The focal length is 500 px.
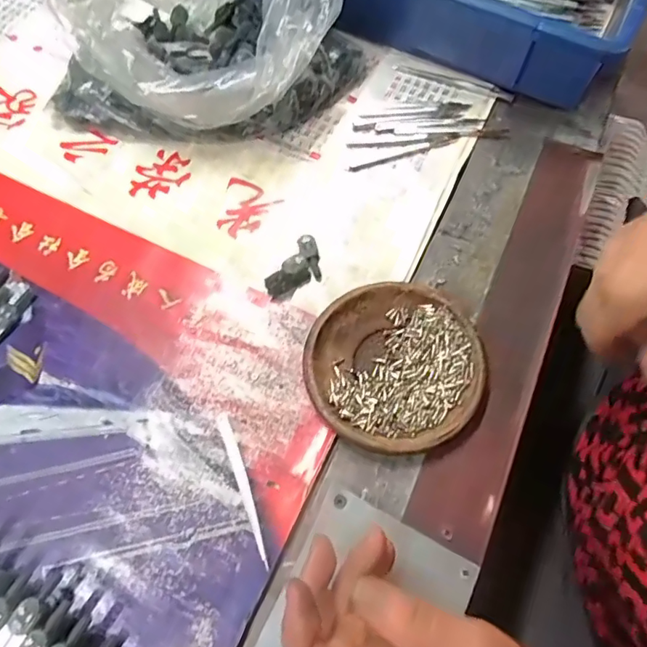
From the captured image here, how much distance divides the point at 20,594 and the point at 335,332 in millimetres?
237

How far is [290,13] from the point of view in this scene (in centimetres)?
37.2

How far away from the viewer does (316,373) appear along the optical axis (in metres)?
0.330

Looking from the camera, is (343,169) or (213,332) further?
(343,169)

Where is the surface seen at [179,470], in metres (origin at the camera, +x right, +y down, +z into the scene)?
(-0.092, 0.093, 0.326)

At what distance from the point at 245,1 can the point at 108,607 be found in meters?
0.490

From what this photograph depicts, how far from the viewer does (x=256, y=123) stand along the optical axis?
0.412 m

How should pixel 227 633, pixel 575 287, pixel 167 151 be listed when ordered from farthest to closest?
pixel 575 287, pixel 167 151, pixel 227 633

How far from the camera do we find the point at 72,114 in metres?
0.416

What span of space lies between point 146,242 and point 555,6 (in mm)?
431

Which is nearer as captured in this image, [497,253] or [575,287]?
[497,253]

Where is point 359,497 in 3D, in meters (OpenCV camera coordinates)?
(0.021, 0.105, 0.311)

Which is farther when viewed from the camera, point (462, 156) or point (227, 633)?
point (462, 156)

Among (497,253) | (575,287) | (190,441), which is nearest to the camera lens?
(190,441)

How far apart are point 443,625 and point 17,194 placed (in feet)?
1.390

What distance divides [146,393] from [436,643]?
8.88 inches

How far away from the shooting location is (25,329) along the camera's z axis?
363mm

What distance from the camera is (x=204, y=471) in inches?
12.80

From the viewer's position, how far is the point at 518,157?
1.345 ft

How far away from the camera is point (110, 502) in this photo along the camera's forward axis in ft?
1.051

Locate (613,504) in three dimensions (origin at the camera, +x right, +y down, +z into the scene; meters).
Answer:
(0.193, 0.120, 0.345)

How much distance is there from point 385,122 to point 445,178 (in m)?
0.075

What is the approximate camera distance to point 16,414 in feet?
1.116
